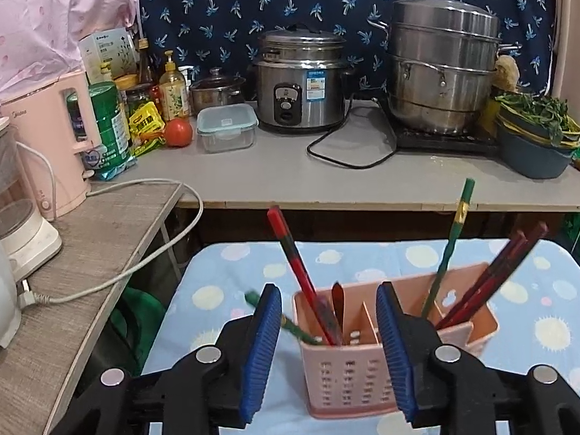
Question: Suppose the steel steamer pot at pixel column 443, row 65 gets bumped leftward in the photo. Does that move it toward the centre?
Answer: yes

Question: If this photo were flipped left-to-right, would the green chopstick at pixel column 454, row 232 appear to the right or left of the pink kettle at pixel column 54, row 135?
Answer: left

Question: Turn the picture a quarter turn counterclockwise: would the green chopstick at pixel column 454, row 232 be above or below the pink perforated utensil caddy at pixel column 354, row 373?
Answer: above

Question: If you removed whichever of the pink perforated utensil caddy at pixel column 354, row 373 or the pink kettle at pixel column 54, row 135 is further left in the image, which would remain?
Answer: the pink perforated utensil caddy

